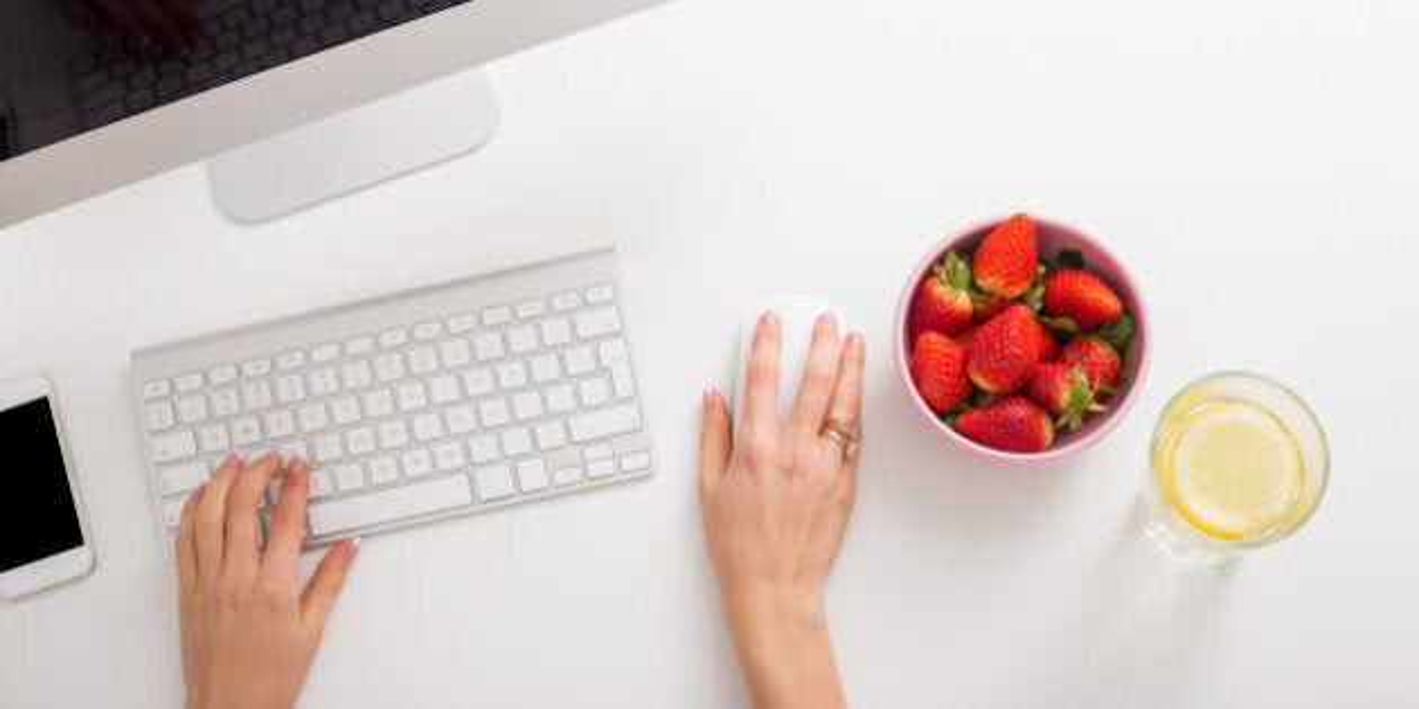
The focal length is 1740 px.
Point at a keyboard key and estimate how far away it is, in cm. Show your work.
Location: (390, 505)
Endpoints: (311, 521), (469, 489)
Size in pixels = √((469 - 311)² + (521 - 489)²) = 161 px
Actual size ≈ 8.6 cm
Distance = focal length × actual size / size in pixels = 1740 × 8.6 / 161 = 92.9 cm
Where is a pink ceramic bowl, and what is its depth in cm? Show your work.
Location: (1048, 253)
Endpoints: (895, 325), (1147, 347)
Size in pixels = √((1147 - 895)² + (347 - 325)²) = 253 px
Actual size ≈ 12.8 cm
Distance = focal length × actual size / size in pixels = 1740 × 12.8 / 253 = 88.0 cm
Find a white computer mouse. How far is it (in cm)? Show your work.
Location: (791, 347)
Endpoints: (742, 419), (809, 295)
Size in pixels = √((809 - 742)² + (419 - 295)²) = 141 px
Actual size ≈ 7.6 cm
Distance = focal length × actual size / size in pixels = 1740 × 7.6 / 141 = 93.8 cm
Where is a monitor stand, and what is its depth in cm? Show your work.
Location: (354, 147)
Endpoints: (212, 194), (496, 100)
Size in pixels = √((496 - 212)² + (194 - 100)²) = 299 px
Actual size ≈ 16.6 cm
Distance = focal length × actual size / size in pixels = 1740 × 16.6 / 299 = 96.6 cm
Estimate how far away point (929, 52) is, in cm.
95.5
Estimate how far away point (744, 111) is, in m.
0.961
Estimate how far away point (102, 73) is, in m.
0.799
